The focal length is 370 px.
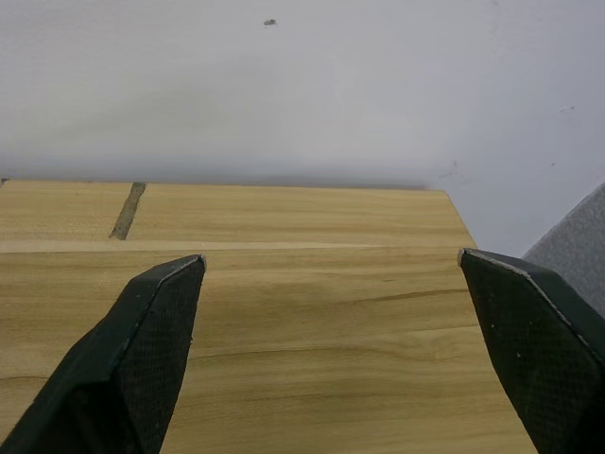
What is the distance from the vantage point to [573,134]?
31.3 centimetres

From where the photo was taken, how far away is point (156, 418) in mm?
68

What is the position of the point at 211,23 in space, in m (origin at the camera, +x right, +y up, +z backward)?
(-0.049, 0.104, -0.188)

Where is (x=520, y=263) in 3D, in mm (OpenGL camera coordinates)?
(49, -9, -81)

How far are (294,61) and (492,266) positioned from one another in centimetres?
17.3

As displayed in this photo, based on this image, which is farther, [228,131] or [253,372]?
[228,131]

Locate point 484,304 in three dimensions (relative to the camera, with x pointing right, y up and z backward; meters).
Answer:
(0.044, -0.020, -0.089)

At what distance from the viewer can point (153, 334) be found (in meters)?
0.068

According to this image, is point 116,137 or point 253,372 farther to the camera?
point 116,137

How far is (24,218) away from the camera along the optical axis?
0.210m

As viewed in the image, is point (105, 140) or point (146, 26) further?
point (105, 140)

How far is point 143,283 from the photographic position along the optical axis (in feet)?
0.247

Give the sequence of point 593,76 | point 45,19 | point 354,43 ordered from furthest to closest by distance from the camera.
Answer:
point 593,76 → point 354,43 → point 45,19

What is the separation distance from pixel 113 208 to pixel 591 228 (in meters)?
0.471

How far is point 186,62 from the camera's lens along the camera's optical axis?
20.1cm

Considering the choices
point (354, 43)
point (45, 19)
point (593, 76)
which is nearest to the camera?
point (45, 19)

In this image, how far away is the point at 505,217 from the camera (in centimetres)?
39.8

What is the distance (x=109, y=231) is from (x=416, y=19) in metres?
0.220

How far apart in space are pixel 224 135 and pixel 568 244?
1.371 ft

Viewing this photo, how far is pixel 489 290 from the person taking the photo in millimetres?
87

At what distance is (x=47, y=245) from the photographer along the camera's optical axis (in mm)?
201

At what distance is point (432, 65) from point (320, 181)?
0.114 m

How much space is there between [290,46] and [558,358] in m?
0.196
